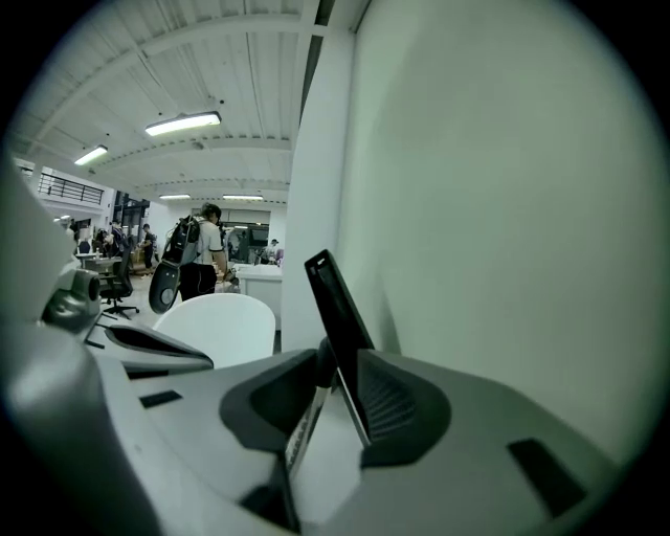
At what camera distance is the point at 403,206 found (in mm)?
174

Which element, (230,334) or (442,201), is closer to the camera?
(442,201)

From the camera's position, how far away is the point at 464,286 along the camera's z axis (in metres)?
0.095

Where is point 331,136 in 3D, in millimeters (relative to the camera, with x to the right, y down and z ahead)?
(-15, -497, 496)

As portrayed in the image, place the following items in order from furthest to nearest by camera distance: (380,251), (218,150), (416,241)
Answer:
1. (218,150)
2. (380,251)
3. (416,241)

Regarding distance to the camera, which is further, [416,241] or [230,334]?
[230,334]

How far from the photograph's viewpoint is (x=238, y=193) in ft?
13.048

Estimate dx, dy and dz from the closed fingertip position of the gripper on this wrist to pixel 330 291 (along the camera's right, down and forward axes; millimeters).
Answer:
(1, -25, 77)

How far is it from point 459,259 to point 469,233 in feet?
0.066

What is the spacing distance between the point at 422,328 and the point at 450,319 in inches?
1.29

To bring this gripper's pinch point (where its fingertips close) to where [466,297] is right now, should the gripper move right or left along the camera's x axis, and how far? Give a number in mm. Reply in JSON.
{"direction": "right", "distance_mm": 99}

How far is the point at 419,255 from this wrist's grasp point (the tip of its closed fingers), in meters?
0.117

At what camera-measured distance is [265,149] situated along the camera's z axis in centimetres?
219.0

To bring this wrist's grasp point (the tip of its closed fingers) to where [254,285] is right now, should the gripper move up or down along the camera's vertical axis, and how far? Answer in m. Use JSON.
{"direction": "down", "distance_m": 0.121}

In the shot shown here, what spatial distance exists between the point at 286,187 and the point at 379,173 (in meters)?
4.548

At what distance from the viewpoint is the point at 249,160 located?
2727mm

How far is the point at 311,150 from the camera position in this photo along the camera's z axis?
0.488m

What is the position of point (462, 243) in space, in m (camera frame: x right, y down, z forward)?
(0.094, -0.018, 0.098)

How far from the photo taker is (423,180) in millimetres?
139

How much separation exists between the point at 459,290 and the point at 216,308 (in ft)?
4.018

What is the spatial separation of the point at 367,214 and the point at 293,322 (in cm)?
43.4

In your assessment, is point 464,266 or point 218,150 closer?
point 464,266

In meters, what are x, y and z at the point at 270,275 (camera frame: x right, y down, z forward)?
(-0.639, 0.078, 1.490)

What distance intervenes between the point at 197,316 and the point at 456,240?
4.002ft

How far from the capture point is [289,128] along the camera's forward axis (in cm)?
193.0

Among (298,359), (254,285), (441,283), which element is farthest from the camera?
(254,285)

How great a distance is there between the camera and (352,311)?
164mm
